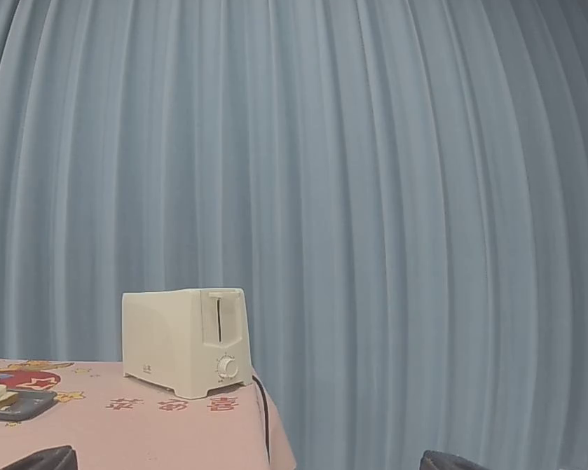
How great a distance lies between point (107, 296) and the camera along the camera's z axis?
1.179m

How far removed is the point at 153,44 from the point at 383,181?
1090 mm

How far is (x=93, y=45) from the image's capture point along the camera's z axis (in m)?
1.356

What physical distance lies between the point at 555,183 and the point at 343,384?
1.244m

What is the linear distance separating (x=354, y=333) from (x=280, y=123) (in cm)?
81.9

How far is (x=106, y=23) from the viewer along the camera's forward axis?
138.4 cm

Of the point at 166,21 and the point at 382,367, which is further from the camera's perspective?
the point at 166,21

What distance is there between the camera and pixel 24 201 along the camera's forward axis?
1208mm

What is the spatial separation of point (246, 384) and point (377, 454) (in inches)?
37.68

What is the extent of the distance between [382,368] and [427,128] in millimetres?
946

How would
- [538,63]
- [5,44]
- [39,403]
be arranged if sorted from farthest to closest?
[538,63]
[5,44]
[39,403]

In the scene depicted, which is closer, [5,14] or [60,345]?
[60,345]

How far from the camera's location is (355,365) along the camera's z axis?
127.5cm

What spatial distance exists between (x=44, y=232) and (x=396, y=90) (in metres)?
1.521

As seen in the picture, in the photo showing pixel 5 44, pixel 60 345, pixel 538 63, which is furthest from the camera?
pixel 538 63

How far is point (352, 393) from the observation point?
125.2 centimetres

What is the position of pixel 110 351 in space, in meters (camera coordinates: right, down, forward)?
(-0.650, 0.408, 1.157)

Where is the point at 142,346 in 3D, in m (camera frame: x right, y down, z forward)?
(-0.251, 0.184, 0.558)

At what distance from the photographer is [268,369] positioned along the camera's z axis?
1216 mm

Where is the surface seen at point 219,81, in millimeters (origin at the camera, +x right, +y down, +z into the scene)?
(-278, -598, 1354)

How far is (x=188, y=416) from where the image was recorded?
41.0 cm

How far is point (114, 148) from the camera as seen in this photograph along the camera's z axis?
126.2cm
